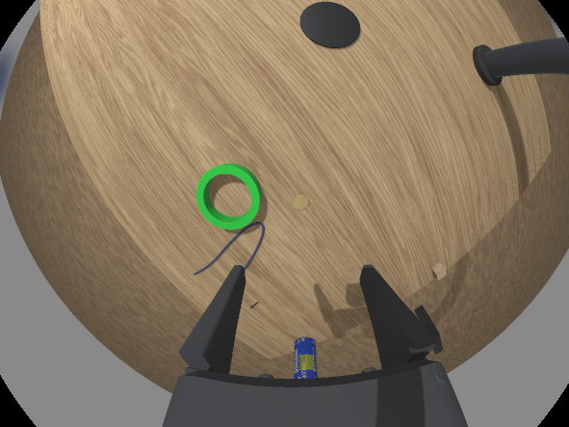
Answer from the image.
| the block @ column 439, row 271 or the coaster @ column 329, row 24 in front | the coaster |
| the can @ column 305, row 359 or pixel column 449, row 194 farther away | the can @ column 305, row 359 |
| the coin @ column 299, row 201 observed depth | 31.5 centimeters |
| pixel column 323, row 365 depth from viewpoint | 163.9 centimeters |
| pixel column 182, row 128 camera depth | 28.0 centimeters |
